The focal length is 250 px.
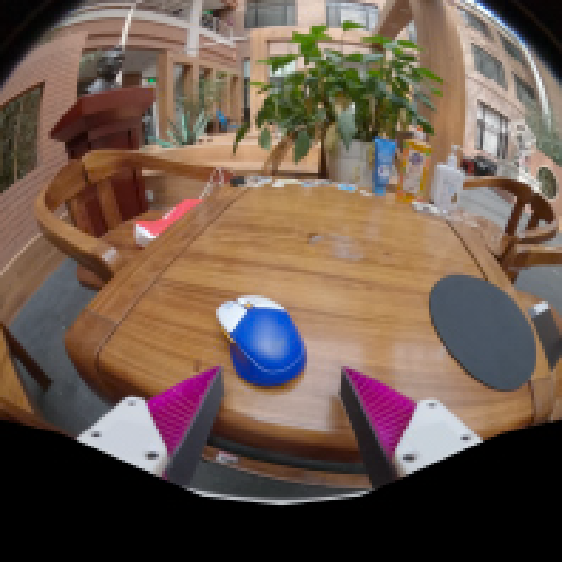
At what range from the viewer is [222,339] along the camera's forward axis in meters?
0.240

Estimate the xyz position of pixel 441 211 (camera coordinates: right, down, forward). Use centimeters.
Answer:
(41.9, -18.1, 53.1)

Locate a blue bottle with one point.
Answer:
(387, 166)

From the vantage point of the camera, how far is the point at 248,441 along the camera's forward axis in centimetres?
18.0

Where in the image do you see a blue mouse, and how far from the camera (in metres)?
(268,344), 0.199 metres

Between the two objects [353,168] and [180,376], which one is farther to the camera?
[353,168]

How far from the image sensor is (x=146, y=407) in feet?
0.308

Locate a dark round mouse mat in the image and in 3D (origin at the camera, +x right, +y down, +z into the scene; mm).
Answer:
[486,330], at (268, 65, 232)

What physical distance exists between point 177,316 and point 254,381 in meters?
0.123

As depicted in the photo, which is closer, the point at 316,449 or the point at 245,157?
the point at 316,449

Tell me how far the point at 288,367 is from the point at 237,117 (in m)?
7.632

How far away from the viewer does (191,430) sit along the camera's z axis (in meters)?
0.089

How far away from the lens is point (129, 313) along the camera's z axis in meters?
0.260

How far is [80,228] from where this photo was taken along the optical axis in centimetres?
69.9

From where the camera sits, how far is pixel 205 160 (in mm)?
2100

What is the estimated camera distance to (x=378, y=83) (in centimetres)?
65.9

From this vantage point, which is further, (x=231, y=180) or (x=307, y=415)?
(x=231, y=180)

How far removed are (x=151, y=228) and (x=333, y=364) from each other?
682mm

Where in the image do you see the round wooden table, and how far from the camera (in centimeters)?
[333, 262], 35.0 centimeters

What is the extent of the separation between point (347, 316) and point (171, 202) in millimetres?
2259

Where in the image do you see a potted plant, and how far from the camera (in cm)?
[347, 92], 83.7 cm

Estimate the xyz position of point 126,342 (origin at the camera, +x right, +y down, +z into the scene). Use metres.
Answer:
(-0.169, 0.067, 0.227)
